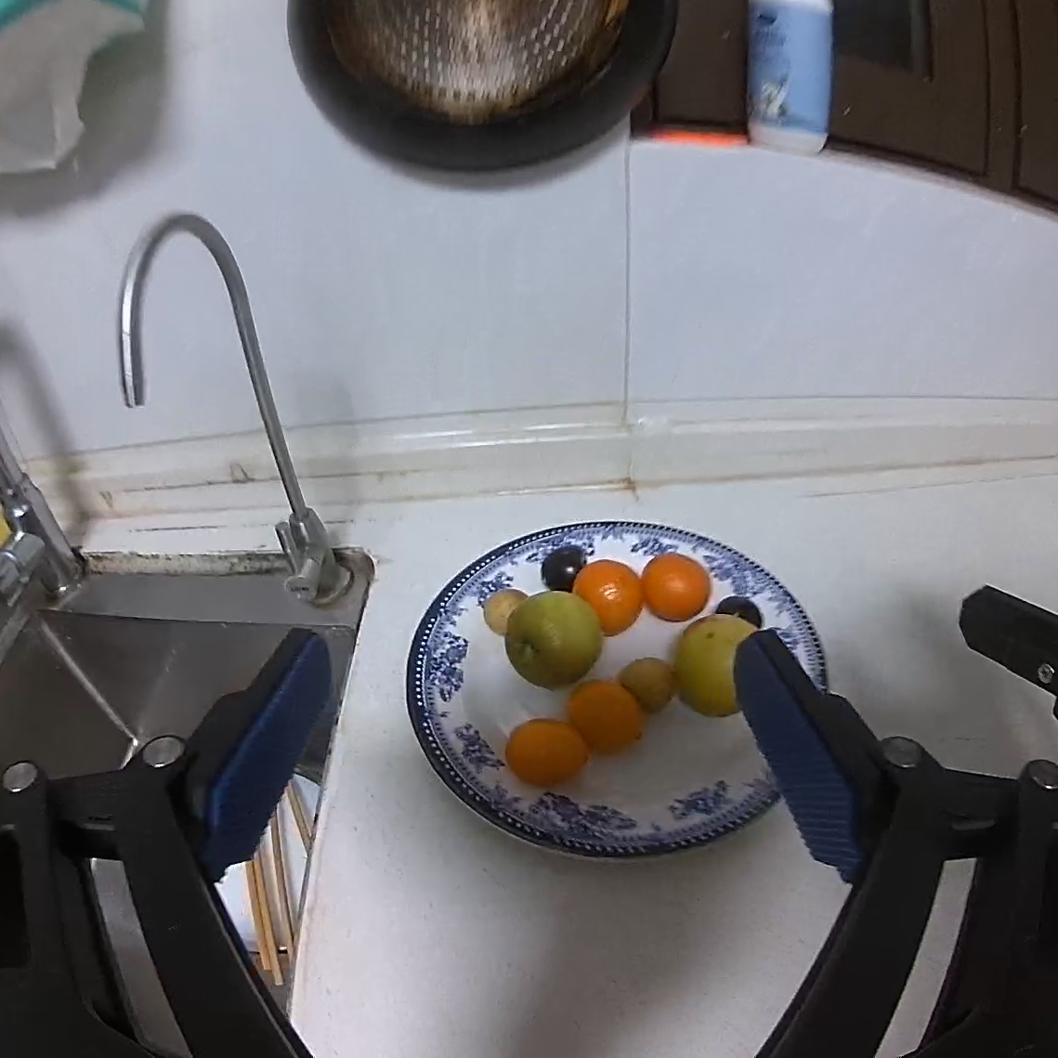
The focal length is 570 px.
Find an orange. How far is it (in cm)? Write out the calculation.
Location: (608, 586)
Endpoints: (588, 563), (633, 620)
Apparent size = √((633 − 588)² + (620 − 563)²) = 73 px
True size ≈ 4.0 cm
Depth = focal length × true size / apparent size = 570 × 4.0 / 73 = 31.2 cm
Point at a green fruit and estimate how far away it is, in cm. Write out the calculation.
Location: (556, 636)
Endpoints: (507, 654), (599, 623)
Apparent size = √((599 − 507)² + (654 − 623)²) = 97 px
True size ≈ 4.7 cm
Depth = focal length × true size / apparent size = 570 × 4.7 / 97 = 27.6 cm
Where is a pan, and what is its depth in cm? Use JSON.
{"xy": [500, 36], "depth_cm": 23.1}
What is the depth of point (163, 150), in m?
0.280
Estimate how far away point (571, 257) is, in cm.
34.7
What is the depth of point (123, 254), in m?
0.318
